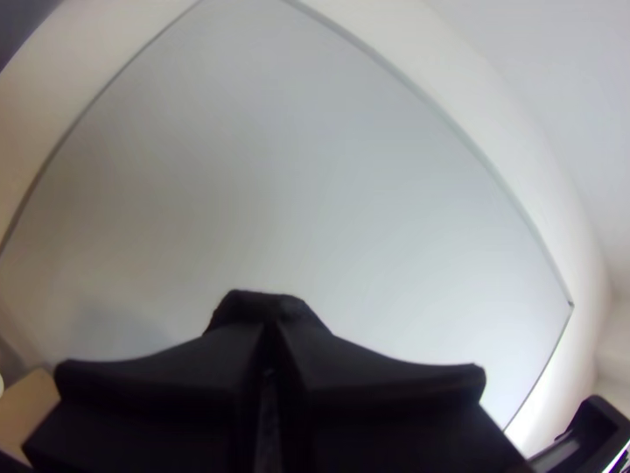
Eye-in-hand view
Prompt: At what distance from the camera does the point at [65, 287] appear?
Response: 22.6 inches

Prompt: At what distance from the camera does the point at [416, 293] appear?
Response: 30.7 inches

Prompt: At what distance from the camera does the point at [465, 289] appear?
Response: 32.2 inches

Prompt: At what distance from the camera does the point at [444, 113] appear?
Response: 32.4 inches

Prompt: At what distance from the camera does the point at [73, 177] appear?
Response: 23.3 inches

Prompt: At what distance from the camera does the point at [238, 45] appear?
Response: 27.6 inches

